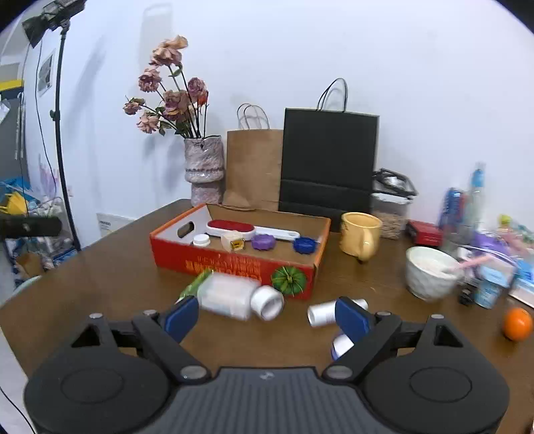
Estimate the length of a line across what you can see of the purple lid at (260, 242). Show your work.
True size ≈ 5.5 cm
Endpoints: (251, 242), (275, 242)
Apparent size = 275 - 251 = 24 px
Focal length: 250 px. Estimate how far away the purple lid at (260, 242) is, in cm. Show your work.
Depth = focal length × true size / apparent size = 250 × 5.5 / 24 = 57.3 cm
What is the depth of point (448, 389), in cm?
4.0
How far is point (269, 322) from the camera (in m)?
0.356
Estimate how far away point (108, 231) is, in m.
1.262
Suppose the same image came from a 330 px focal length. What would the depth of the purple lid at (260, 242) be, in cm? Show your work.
Depth = focal length × true size / apparent size = 330 × 5.5 / 24 = 75.6 cm
